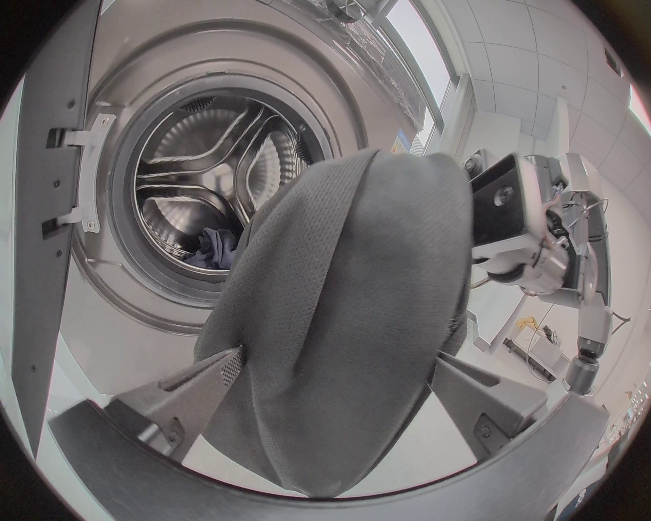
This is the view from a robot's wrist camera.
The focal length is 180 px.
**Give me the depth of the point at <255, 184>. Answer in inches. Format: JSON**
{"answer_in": 18.2}

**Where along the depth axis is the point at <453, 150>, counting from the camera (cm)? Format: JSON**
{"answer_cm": 157.9}

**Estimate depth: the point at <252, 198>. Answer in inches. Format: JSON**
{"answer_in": 18.7}

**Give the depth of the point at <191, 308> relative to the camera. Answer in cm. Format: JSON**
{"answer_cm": 23.1}

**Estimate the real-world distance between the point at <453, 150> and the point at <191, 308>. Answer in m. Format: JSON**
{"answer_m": 2.592}

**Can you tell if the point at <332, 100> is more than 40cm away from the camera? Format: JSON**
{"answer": false}

